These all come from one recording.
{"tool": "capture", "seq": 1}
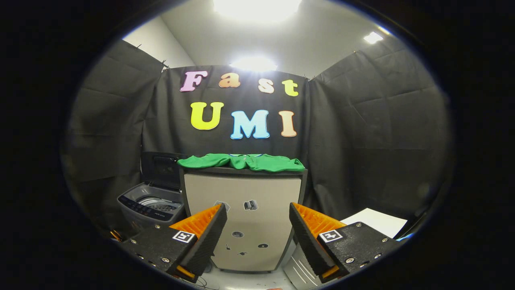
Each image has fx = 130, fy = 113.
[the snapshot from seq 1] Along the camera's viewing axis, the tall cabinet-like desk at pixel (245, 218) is 34.4 centimetres out.
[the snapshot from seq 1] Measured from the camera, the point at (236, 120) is 116.7 centimetres away.
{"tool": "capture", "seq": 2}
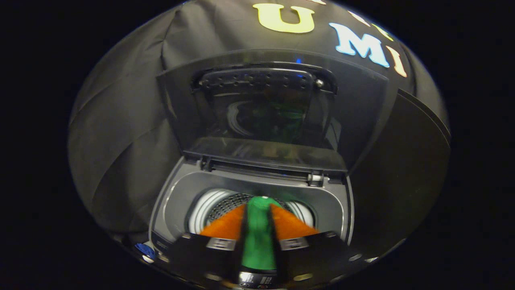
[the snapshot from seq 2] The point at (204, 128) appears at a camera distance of 24.3 centimetres.
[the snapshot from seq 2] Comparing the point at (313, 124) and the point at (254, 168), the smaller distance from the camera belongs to the point at (313, 124).
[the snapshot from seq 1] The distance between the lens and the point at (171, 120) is 99.5 centimetres.
